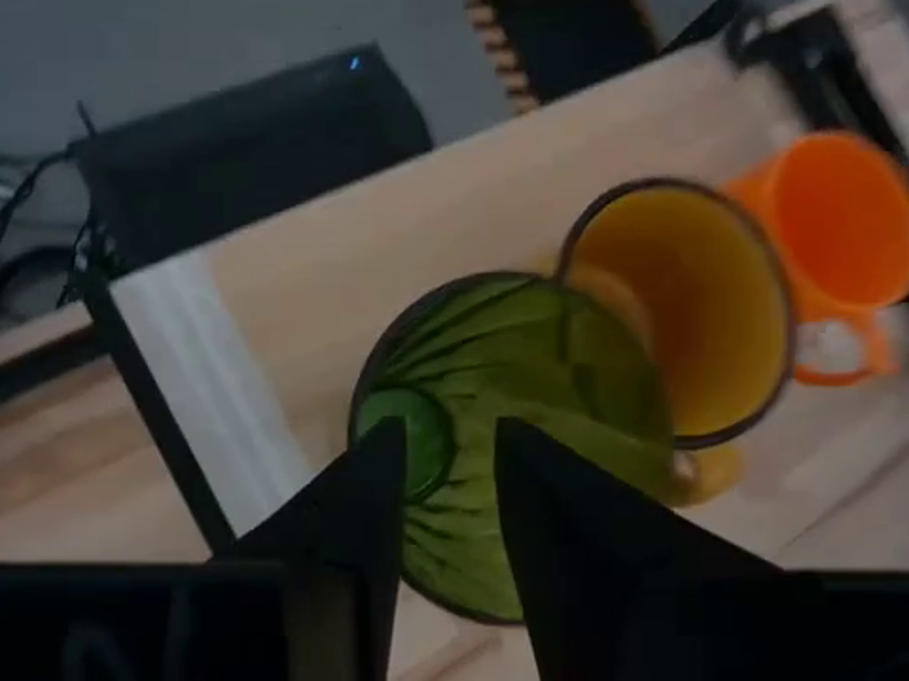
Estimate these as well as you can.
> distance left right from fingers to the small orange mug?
20.1 centimetres to the right
